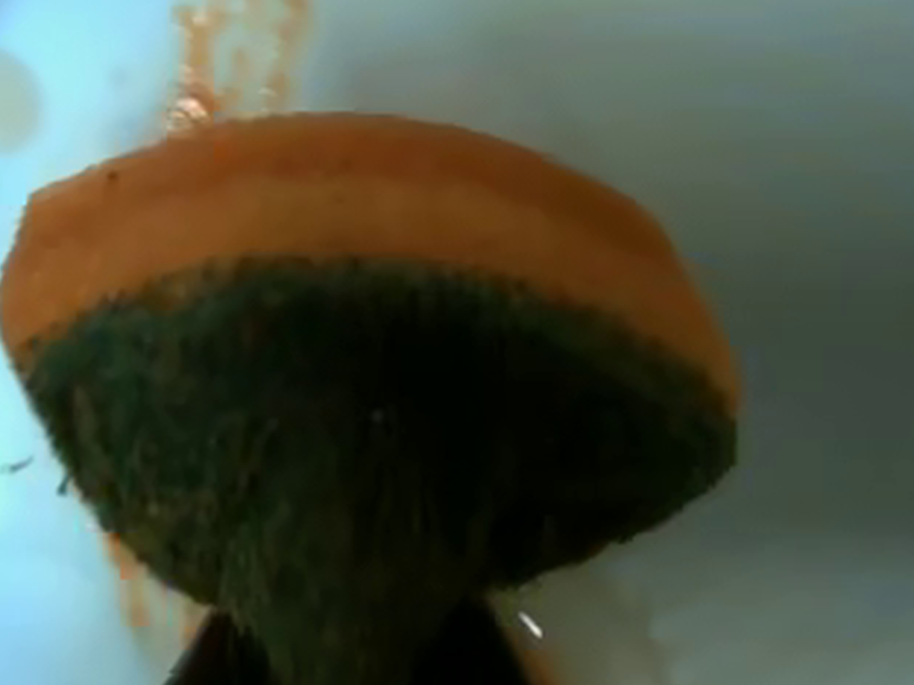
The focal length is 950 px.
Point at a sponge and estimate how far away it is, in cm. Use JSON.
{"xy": [358, 329], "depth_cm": 7.0}
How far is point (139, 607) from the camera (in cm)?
9.4
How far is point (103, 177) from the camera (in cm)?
8.1
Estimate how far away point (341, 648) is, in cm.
6.5
